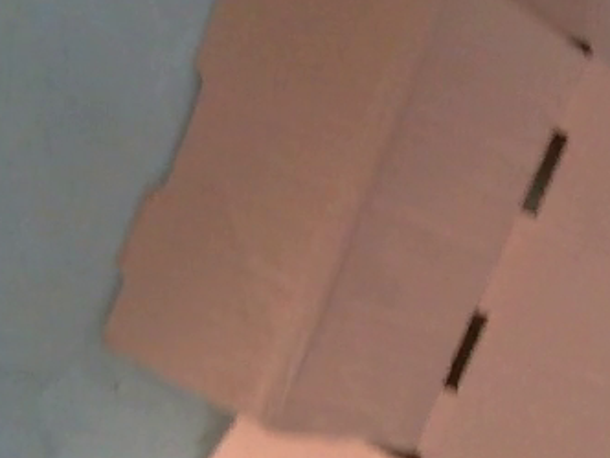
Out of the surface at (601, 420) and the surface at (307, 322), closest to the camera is the surface at (307, 322).
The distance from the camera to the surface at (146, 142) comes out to 15.9cm.
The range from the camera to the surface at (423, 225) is 15.1cm.
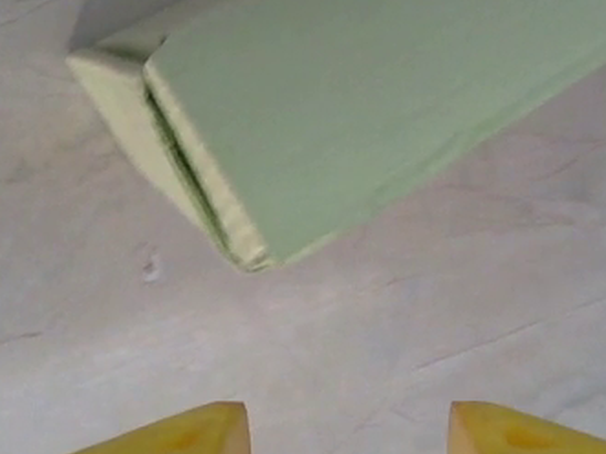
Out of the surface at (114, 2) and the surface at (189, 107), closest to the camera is the surface at (189, 107).
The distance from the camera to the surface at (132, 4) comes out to 20.3cm.
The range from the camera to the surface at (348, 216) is 11.0cm.
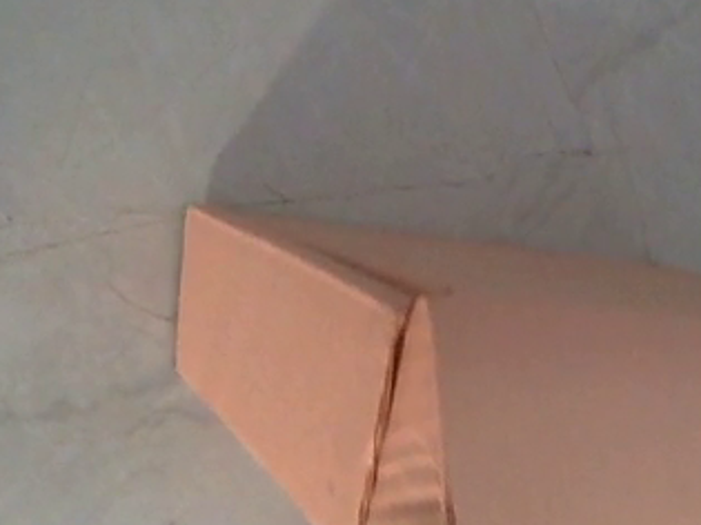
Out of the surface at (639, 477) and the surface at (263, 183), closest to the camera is the surface at (639, 477).
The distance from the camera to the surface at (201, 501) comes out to 22.3cm.
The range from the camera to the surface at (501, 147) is 24.4cm.
